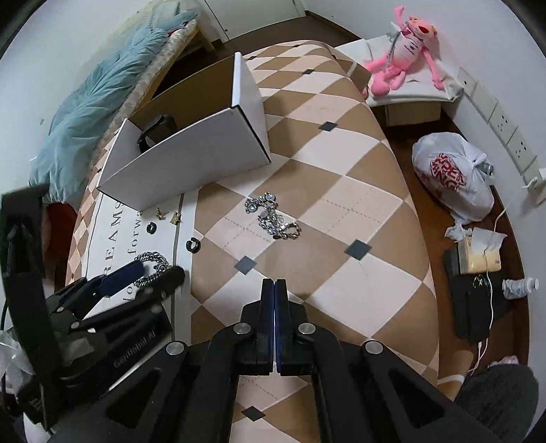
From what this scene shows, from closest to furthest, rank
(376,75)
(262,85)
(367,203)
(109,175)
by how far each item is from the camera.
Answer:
1. (367,203)
2. (109,175)
3. (262,85)
4. (376,75)

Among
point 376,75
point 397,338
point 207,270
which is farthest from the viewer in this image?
point 376,75

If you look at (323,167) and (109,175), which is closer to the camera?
(323,167)

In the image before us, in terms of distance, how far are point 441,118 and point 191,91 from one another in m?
0.809

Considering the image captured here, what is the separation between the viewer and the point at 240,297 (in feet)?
0.506

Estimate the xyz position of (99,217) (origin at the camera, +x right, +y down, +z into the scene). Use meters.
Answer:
(-0.299, -0.011, 0.283)

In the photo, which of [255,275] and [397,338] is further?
[255,275]

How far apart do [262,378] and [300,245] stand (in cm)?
10.3

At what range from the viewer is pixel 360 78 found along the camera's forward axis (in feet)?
1.103

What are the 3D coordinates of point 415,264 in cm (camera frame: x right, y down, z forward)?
(9.7, 2.8, 12.1)

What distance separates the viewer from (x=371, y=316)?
12.0 cm

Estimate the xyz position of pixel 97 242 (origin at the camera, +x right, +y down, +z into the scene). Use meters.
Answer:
(-0.280, 0.030, 0.259)

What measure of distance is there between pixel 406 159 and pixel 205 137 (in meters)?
0.681

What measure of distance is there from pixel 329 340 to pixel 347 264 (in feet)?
0.254

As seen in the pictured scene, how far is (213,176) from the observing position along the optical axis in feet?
0.657

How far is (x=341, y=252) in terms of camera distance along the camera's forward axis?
0.469 ft

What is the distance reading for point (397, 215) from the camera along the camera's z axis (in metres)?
0.138

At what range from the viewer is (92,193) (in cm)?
33.4

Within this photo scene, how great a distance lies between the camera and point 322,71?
0.747 feet

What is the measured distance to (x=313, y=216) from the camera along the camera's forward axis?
0.160m

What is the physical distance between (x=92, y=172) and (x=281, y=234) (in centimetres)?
52.7

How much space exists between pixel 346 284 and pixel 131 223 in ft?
0.844

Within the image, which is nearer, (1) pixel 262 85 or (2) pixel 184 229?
(2) pixel 184 229
